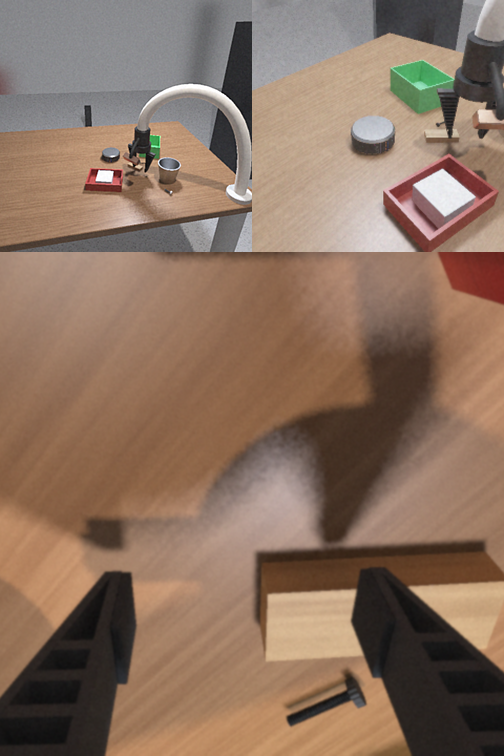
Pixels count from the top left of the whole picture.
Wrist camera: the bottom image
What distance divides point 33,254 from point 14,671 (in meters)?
0.120

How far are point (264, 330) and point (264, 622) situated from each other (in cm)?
7.8

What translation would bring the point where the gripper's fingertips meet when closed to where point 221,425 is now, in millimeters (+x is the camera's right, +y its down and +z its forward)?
(-5, -40, -1)

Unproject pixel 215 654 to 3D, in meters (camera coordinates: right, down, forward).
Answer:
(-0.012, 0.048, 0.153)

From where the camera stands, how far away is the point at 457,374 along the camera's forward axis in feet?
0.370

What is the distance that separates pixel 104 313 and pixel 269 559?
75 mm

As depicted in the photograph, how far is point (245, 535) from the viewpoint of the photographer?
0.130m

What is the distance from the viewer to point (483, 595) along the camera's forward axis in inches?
5.21

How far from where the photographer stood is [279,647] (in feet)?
0.444

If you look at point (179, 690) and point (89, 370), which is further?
point (179, 690)

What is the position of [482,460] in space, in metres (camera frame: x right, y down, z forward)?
(0.058, -0.011, 0.126)

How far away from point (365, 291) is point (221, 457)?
4.8 cm

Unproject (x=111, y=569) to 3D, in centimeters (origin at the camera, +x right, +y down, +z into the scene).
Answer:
(-3.9, 1.8, 13.1)

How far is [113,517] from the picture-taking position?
12.3cm

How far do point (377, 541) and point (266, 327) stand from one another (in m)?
0.066

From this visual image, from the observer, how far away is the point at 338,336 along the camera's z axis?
0.105 meters

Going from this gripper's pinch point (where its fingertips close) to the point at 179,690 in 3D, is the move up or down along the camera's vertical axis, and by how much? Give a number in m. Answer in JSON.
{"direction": "down", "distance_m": 0.040}

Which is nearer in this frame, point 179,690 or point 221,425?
point 221,425

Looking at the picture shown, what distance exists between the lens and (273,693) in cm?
16.5

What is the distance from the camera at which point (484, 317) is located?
0.107m

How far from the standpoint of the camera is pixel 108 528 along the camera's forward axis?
0.124 metres

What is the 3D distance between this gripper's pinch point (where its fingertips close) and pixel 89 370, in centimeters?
6.2

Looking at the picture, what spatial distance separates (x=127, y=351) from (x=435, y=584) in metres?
0.095
